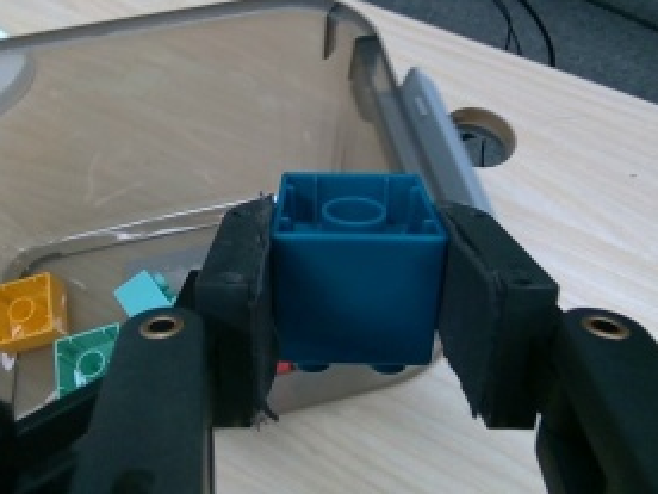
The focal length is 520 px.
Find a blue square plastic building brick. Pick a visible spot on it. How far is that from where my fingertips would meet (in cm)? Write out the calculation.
Where the fingertips would meet: at (350, 237), depth ≈ 11.2 cm
Blue square plastic building brick: at (377, 287), depth ≈ 8.7 cm
Ahead = object depth - fingertip depth = 8.7 - 11.2 = -2.5 cm
Right of the fingertips ≈ 0.3 cm
Down from the fingertips ≈ 0.7 cm
Distance = sqrt(ahead^2 + right^2 + down^2) = sqrt((-2.5)^2 + 0.3^2 + 0.7^2) = 2.6 cm
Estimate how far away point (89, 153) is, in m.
0.268
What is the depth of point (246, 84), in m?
0.248
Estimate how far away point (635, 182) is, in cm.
31.8
